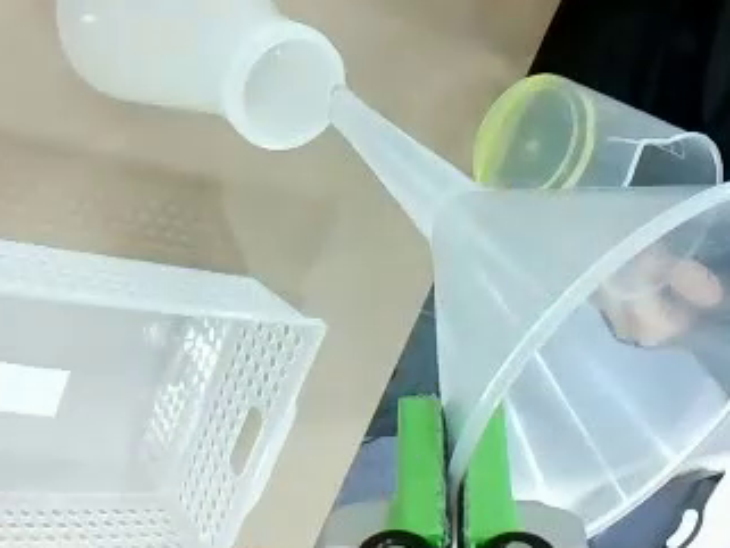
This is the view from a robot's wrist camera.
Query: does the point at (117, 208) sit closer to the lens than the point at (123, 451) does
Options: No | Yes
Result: Yes
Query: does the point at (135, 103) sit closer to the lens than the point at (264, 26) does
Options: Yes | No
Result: No
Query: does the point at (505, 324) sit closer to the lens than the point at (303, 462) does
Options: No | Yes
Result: Yes
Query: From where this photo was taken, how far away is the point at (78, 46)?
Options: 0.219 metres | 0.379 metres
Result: 0.379 metres
